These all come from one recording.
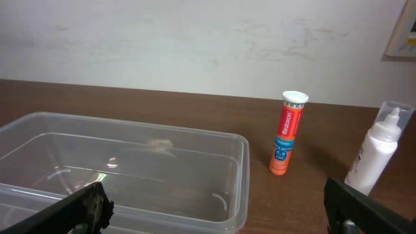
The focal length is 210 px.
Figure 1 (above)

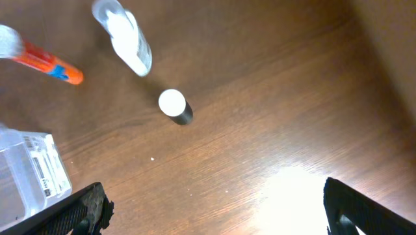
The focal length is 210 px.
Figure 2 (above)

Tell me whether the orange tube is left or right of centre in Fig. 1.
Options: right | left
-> right
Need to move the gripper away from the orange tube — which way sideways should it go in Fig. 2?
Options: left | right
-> right
